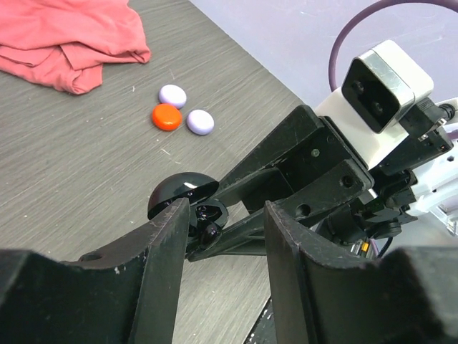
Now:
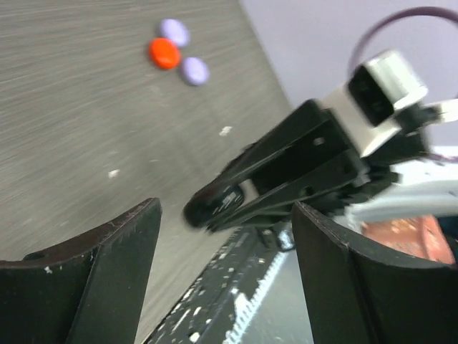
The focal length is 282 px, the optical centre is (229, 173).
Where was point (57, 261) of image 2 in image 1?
on the gripper
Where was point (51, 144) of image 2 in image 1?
[74, 228]
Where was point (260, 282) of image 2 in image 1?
hidden
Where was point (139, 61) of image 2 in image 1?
[146, 130]
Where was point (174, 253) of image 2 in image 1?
[215, 308]
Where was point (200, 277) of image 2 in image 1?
[252, 334]
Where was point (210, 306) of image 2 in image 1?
out of view
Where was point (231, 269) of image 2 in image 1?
hidden
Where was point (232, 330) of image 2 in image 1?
out of view
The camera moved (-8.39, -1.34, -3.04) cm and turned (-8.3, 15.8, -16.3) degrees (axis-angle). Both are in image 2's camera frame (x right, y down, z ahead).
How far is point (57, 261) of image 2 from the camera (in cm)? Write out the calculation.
In image 1: it moves with the camera, so can't triangulate
Depth by eye ≈ 6.6 cm
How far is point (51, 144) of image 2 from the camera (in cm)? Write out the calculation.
In image 1: (74, 228)
Lens distortion: small
With the camera's turn undone = (74, 228) rotated by (8.3, -15.8, 16.3) degrees = (-52, 126)
Parallax in x = -52 - 51 = -103 px
Pixels from centre = -52 - 229 = -281 px
Depth = (focal length * move right - pixels from centre * move ahead) / parallax = (282 * (-8.39) - (-281) * (-3.04)) / (-103) = (-2365.98 - 854.24) / (-103) = -3220.22 / (-103) = 31.3 cm
